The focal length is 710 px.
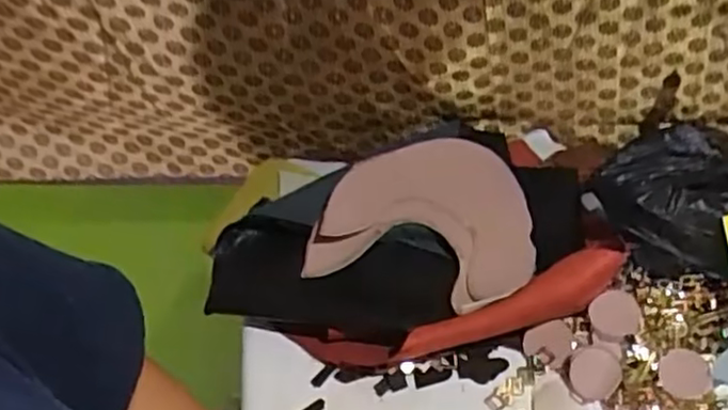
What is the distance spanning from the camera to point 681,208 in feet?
1.627

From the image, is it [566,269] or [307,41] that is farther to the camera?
[307,41]

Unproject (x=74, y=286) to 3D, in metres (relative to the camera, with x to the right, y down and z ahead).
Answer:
(-0.132, 0.037, 0.321)

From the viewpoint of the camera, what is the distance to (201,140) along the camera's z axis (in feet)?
2.378

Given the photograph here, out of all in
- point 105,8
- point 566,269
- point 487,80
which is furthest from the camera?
point 487,80

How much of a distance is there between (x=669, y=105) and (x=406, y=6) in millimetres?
267

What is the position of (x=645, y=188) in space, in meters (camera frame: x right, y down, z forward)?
(0.210, -0.012, 0.527)

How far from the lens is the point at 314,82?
62.4 centimetres

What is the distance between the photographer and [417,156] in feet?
1.962

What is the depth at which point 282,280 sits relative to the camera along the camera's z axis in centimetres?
53.9

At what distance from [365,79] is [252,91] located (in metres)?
0.103

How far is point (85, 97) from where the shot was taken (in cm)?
66.1

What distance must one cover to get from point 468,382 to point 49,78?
0.454 meters

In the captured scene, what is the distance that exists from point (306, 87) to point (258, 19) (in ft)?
0.250

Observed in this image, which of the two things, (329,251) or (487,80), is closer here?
(329,251)

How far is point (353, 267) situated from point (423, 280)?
0.176 feet

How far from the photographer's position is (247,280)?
1.807 feet

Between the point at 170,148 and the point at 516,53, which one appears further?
the point at 170,148

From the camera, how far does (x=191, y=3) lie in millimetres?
568

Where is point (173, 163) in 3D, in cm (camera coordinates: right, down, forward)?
(-20.4, -4.4, 75.4)

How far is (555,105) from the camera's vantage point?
65.5 cm

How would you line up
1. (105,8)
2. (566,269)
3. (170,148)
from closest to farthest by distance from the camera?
(566,269) < (105,8) < (170,148)

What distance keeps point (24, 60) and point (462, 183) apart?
399 millimetres
